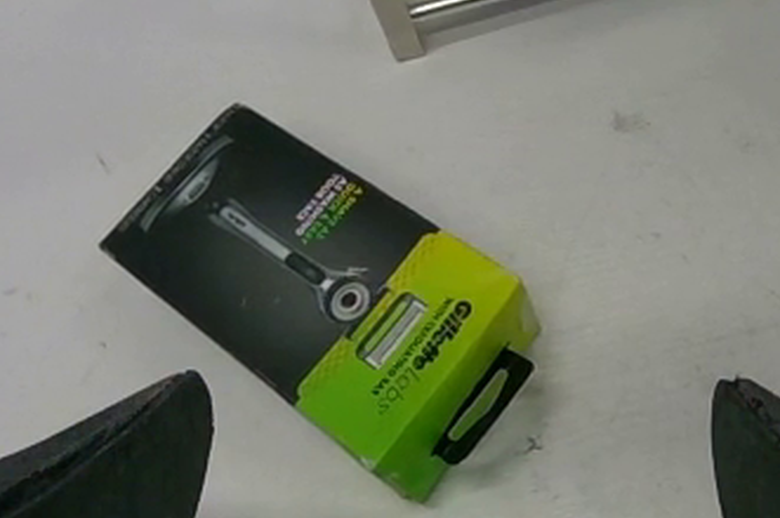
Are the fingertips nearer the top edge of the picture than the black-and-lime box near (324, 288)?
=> Nope
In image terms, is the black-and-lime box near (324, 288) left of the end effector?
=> Yep
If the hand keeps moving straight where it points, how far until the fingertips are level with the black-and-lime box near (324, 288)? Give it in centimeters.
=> 16.7 centimeters
